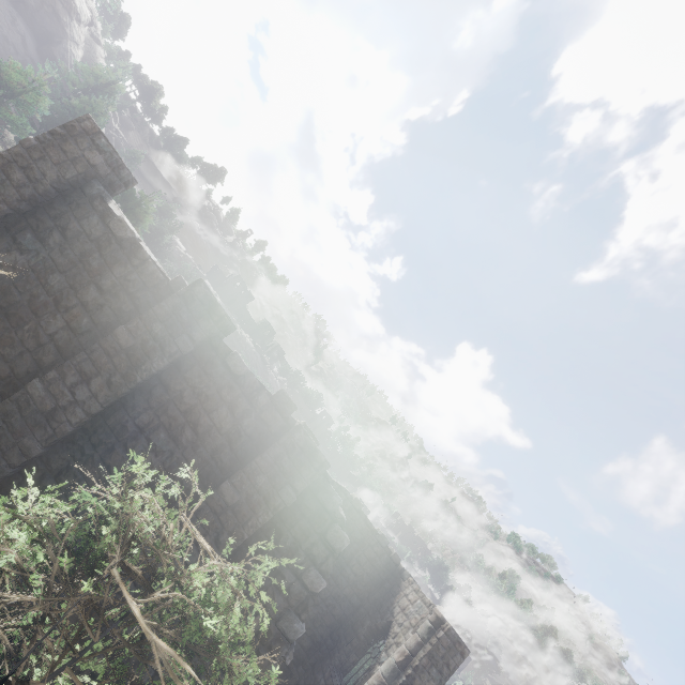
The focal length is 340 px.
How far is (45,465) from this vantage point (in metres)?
7.51

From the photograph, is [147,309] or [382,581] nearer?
[147,309]

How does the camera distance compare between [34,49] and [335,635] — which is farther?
[34,49]

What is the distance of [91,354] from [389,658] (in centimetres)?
1494

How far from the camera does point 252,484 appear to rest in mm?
7867

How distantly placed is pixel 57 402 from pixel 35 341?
163 cm

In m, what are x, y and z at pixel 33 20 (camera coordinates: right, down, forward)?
(-36.65, -38.18, 40.66)

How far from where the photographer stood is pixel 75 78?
132 feet

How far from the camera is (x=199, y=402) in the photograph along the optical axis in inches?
325

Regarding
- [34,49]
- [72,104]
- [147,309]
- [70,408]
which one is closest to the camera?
[70,408]

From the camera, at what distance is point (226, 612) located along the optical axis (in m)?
2.40

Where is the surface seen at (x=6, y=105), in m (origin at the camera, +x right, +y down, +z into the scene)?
(-22.18, -15.67, 22.64)

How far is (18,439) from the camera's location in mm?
7152

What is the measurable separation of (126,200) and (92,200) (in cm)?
2757

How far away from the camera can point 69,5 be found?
42094mm

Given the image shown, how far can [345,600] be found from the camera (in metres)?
17.0

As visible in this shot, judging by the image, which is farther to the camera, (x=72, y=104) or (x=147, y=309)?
(x=72, y=104)

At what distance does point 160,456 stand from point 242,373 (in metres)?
2.63

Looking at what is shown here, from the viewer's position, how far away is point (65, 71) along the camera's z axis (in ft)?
131

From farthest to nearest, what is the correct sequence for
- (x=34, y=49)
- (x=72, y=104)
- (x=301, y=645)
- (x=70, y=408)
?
(x=34, y=49) → (x=72, y=104) → (x=301, y=645) → (x=70, y=408)

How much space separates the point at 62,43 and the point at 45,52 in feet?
8.46

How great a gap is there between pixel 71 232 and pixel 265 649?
426 inches

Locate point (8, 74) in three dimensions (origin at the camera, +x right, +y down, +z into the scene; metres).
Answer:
(-21.62, -17.33, 22.14)
